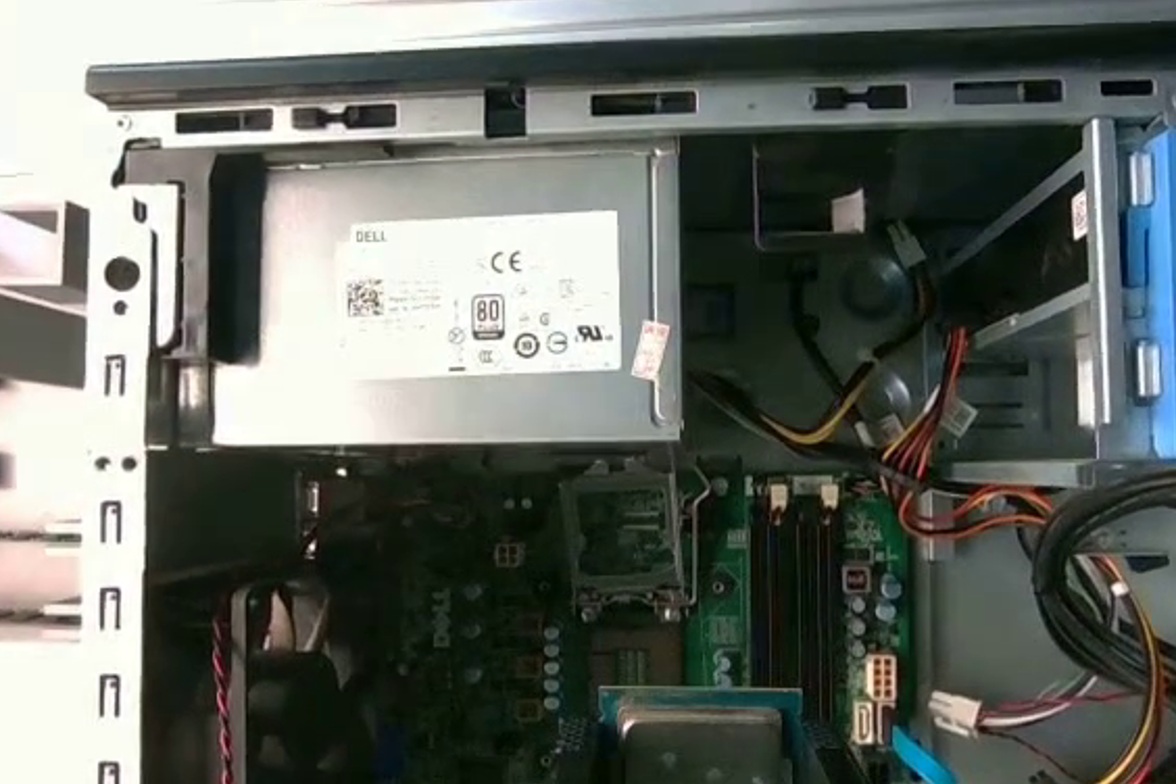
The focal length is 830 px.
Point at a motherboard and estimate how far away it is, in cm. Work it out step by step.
Pixel: (555, 591)
Edges: (395, 663), (912, 619)
Size in pixels = sqrt((912 - 395)**2 + (663 - 619)**2) = 519 px
Actual size ~ 22.5 cm
Distance = focal length * actual size / size in pixels = 830 * 22.5 / 519 = 36.0 cm
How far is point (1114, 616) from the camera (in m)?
0.327
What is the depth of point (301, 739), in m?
0.258
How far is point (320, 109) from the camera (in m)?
0.216
